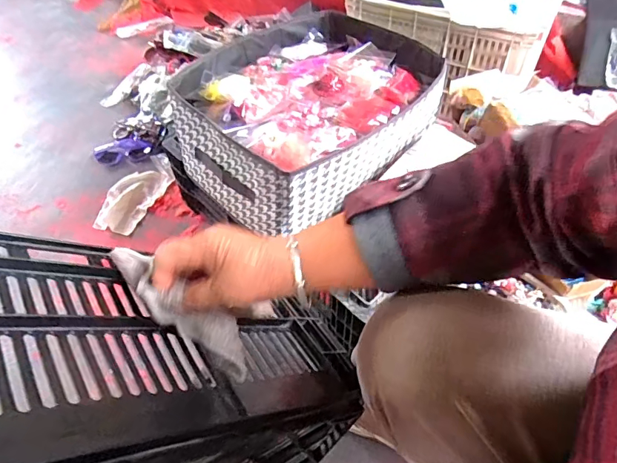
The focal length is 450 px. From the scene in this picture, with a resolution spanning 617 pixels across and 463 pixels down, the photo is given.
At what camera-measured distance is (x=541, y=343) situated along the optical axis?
0.33 metres

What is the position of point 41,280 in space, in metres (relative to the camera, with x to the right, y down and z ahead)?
(-0.205, 0.037, 0.348)

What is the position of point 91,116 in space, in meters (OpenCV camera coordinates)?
(-0.652, -0.347, 1.354)

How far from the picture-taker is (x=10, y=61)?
1.65 m

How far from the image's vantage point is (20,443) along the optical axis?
0.784ft

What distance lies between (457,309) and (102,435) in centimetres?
25.0

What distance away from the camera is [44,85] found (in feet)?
4.91

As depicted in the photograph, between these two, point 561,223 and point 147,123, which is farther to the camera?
point 147,123

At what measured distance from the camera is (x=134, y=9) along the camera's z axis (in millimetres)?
1824

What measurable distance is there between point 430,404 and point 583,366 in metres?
0.11

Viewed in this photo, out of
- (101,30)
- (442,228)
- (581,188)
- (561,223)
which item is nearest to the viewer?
(581,188)

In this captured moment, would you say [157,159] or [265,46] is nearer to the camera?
[265,46]

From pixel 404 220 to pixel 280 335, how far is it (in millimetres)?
228

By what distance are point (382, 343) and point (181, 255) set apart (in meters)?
0.17

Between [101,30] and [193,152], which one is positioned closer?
[193,152]

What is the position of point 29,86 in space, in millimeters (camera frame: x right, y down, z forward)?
(-934, -485, 1507)

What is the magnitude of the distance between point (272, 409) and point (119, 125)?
111.4 cm

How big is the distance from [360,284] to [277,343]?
158 millimetres

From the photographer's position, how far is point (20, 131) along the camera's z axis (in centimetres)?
131.6

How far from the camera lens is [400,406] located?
337 mm

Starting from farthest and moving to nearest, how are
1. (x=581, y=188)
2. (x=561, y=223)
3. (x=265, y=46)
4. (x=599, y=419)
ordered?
(x=265, y=46), (x=561, y=223), (x=581, y=188), (x=599, y=419)

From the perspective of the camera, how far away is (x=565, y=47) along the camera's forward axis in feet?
4.21

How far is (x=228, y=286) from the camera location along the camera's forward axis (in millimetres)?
359
